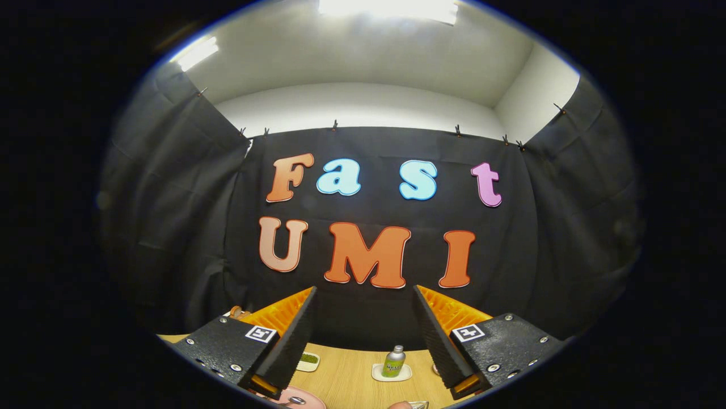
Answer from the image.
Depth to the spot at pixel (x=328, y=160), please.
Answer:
It's about 92.9 cm away.
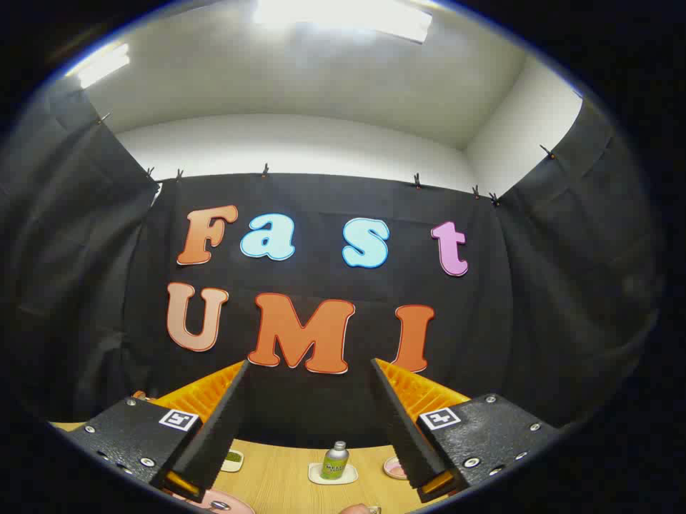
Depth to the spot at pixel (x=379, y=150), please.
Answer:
It's about 189.1 cm away.
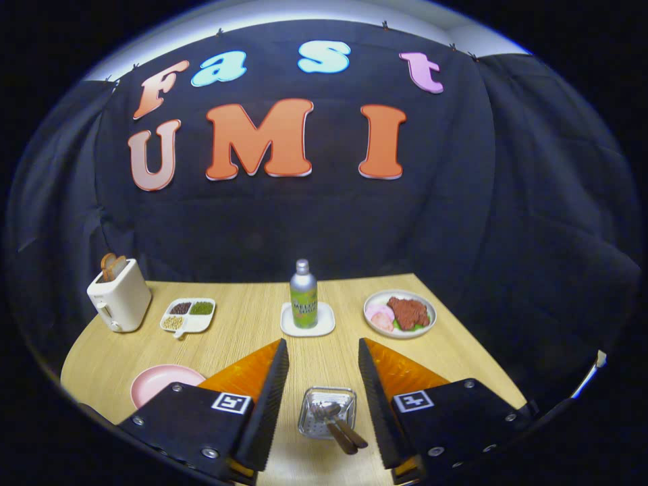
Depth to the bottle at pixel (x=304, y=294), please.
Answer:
It's about 46.7 cm away.
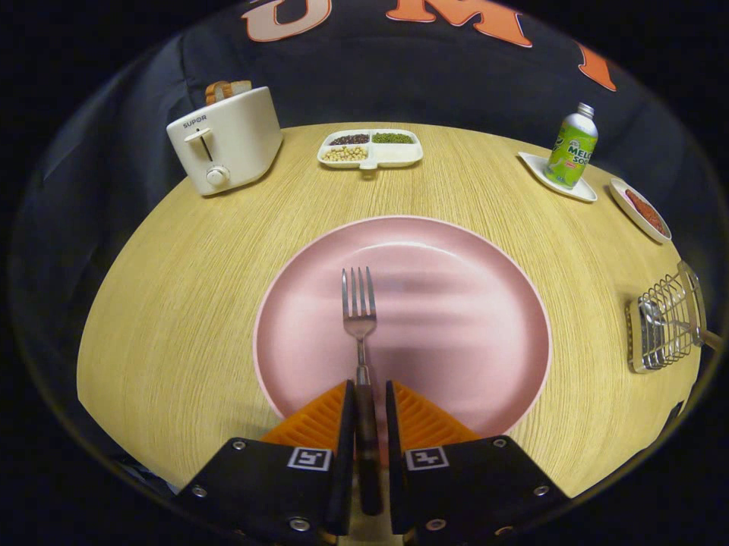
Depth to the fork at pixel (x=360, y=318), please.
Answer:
It's about 18.1 cm away.
